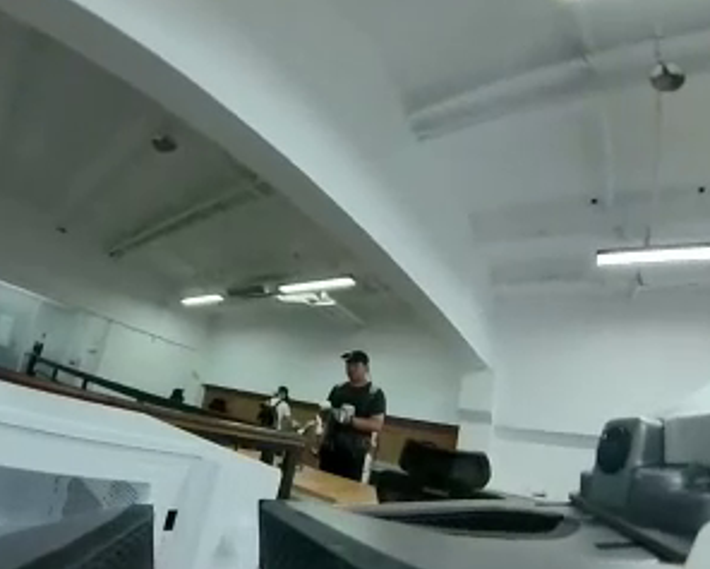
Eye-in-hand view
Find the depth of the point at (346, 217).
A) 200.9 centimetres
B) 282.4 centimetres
A

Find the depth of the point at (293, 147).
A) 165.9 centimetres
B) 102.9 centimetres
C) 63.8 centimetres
A

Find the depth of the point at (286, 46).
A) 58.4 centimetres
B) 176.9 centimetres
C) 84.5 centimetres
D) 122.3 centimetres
B

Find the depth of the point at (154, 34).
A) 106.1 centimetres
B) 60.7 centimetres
A

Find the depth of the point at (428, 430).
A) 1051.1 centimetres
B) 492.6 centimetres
B

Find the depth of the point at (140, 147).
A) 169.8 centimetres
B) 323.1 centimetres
B

